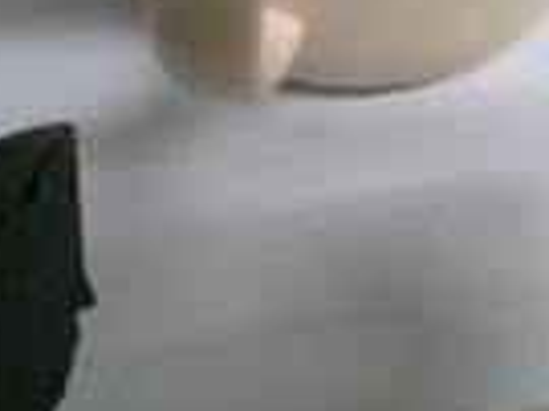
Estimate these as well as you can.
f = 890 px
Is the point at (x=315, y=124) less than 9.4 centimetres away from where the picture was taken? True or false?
False.

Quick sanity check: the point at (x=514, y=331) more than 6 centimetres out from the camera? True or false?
True.

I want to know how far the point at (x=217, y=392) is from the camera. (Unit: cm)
About 11.9 centimetres.

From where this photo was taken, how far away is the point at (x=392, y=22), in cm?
About 12.7 centimetres.

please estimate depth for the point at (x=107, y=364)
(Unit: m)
About 0.119 metres.

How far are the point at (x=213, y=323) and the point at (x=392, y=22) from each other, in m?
About 0.050 metres.

